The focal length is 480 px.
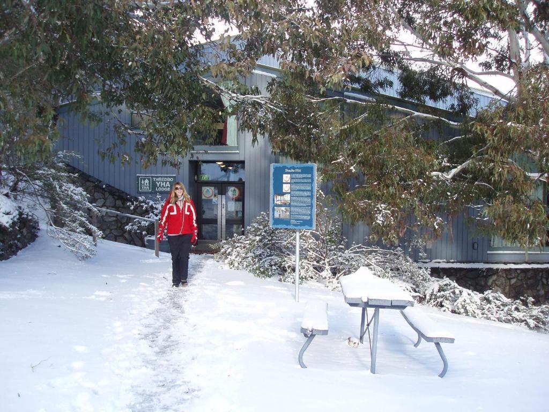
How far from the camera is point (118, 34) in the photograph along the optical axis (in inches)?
252

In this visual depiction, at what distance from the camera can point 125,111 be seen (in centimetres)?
1512

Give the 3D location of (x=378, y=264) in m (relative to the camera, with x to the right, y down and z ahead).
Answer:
(2.41, 1.35, 11.08)

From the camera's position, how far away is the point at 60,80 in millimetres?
6145

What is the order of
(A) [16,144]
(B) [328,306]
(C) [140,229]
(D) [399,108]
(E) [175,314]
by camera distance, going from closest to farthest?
1. (A) [16,144]
2. (E) [175,314]
3. (B) [328,306]
4. (D) [399,108]
5. (C) [140,229]

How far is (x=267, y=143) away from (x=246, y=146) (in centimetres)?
68

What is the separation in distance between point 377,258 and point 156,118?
6.16 m

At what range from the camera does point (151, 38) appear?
253 inches

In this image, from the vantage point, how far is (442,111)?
11945mm

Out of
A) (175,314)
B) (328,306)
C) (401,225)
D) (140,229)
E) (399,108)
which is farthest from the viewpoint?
(140,229)

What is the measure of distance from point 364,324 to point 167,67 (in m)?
4.47

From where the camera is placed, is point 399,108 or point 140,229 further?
point 140,229

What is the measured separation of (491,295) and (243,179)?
8.28 meters

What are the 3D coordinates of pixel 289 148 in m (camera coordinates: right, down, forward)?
(0.26, -0.98, 8.18)

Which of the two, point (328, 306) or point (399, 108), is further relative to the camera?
point (399, 108)

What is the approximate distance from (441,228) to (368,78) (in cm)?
486

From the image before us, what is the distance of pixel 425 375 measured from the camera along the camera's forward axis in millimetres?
4625

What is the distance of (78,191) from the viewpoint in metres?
9.69

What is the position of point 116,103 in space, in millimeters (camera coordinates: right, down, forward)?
(-2512, -1628, 7598)

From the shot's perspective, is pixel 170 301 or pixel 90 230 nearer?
pixel 170 301

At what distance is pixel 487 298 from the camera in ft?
33.1

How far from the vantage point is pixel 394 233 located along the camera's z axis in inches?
374

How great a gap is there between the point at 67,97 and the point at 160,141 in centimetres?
144
